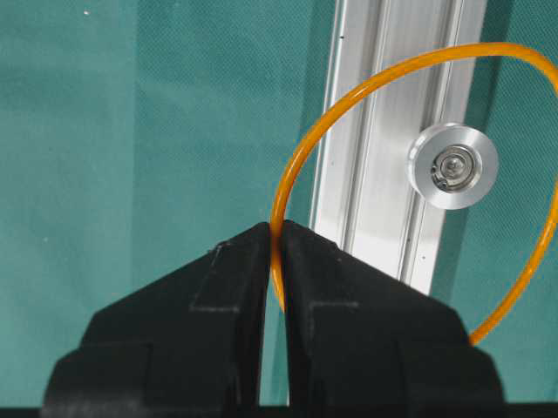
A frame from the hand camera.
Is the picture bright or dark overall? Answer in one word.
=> Bright
From the camera, how far is the silver rail at (384,130)? Reply in plain English.
=> Looks like 25.1 centimeters.
What depth would a depth sensor at the camera report for the spot at (234,50)? Reply in plain English.
=> 26.6 centimeters, roughly.
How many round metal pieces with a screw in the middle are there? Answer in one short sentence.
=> There is one round metal piece.
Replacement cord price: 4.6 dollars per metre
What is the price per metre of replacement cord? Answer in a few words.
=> 4.6 dollars per metre
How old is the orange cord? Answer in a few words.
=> Can't tell from the photo.
